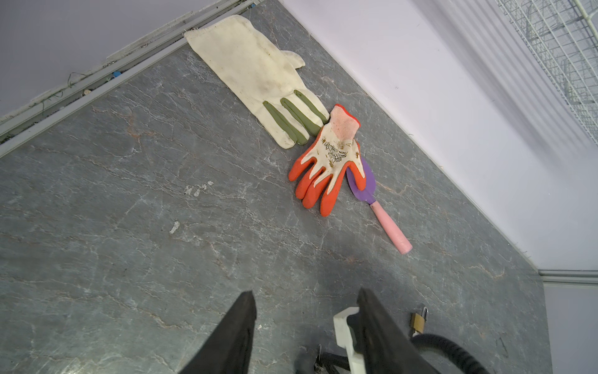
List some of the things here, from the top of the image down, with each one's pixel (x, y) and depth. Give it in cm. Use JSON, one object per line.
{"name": "cream and green glove", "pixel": [264, 77], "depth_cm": 38.5}
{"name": "orange and white glove", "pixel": [335, 149], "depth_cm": 40.2}
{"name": "purple trowel", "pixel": [402, 243], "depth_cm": 38.4}
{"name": "brass padlock", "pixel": [418, 321], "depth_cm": 38.2}

